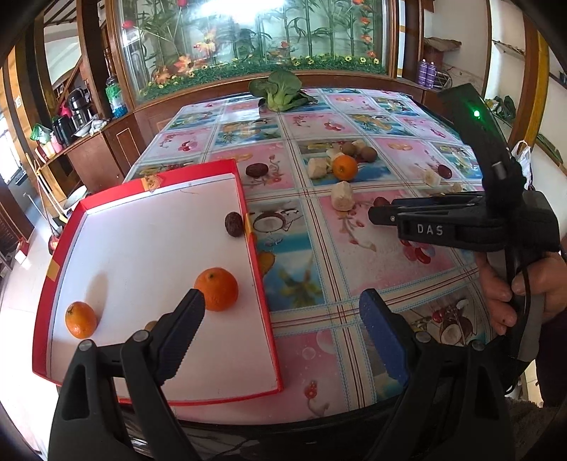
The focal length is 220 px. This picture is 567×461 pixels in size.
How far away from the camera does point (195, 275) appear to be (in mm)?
176

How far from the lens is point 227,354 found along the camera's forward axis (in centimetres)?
13.4

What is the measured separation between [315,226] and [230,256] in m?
0.09

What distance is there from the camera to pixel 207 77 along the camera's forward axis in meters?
1.01

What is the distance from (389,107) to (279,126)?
361 mm

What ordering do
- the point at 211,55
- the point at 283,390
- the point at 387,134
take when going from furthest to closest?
the point at 211,55, the point at 387,134, the point at 283,390

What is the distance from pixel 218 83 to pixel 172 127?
0.84 meters

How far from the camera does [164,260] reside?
18.6 centimetres

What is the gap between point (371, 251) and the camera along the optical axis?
0.19 meters

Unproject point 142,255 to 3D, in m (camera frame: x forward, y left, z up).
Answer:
(0.190, 0.142, -0.022)

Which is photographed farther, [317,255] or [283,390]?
[317,255]

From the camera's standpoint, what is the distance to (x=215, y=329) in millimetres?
146

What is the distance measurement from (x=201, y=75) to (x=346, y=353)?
1445 mm

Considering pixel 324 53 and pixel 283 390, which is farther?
pixel 324 53

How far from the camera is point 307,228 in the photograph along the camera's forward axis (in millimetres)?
214

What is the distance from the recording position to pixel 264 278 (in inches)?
7.10

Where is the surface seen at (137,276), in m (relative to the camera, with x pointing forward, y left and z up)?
(0.173, 0.138, -0.041)

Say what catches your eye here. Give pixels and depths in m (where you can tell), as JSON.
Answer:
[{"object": "dark red date", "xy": [234, 224], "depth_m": 0.200}, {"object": "red-rimmed white tray", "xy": [255, 245]}]
